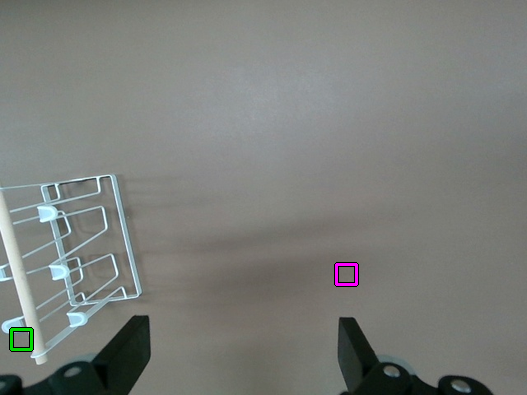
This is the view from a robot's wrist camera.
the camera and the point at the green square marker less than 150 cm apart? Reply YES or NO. YES.
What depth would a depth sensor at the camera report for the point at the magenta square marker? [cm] Roughly 56.8 cm.
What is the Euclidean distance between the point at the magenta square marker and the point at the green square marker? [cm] approx 63.8 cm
